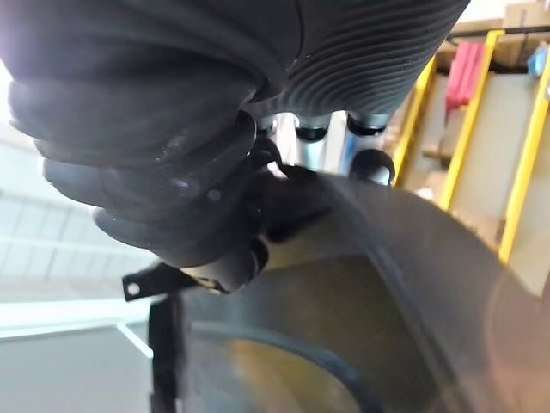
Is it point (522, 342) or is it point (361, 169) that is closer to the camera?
point (522, 342)

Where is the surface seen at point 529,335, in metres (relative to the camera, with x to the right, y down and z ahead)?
(0.087, 0.039, 0.084)

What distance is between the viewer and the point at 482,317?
76mm

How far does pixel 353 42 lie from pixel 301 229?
6.0 cm

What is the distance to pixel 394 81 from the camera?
8.9cm

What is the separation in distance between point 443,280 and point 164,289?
174mm

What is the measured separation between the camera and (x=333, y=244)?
10.1cm

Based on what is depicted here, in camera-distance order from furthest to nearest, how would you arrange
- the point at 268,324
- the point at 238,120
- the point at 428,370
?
the point at 268,324 > the point at 428,370 > the point at 238,120

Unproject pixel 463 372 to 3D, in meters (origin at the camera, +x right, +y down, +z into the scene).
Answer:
(0.051, 0.041, 0.068)

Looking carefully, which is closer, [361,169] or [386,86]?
[386,86]

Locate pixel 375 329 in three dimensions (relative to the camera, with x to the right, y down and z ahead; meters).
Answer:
(0.053, 0.055, 0.127)

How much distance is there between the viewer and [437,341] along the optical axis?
0.222ft

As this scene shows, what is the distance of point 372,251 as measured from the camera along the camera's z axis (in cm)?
7.5

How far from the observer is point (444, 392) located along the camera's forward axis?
0.09 metres

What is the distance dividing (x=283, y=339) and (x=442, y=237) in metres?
0.12

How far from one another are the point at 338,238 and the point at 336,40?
0.06m

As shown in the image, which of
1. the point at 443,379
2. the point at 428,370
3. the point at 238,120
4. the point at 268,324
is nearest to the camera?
the point at 238,120

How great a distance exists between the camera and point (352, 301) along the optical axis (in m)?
0.14

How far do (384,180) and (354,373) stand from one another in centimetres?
10.3

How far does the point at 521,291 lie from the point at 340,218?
61mm

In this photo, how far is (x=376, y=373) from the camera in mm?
126

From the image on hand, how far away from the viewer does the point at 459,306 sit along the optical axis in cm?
7.3

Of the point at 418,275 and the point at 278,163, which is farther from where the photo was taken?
the point at 278,163
